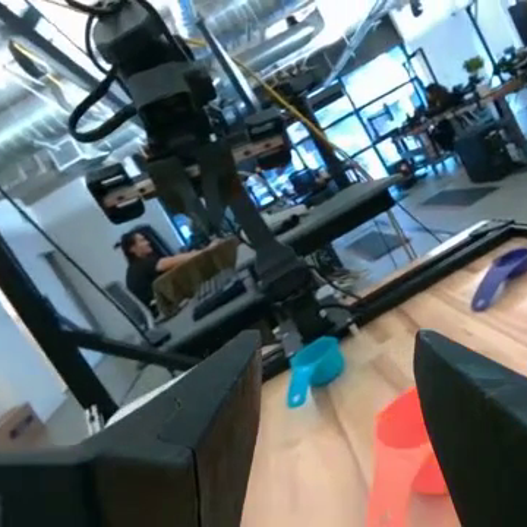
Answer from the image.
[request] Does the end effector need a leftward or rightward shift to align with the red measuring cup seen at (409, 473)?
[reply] right
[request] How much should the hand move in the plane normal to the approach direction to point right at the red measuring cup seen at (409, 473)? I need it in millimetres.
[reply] right 67, down 195
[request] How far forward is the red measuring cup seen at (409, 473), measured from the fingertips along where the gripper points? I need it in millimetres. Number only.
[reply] 162
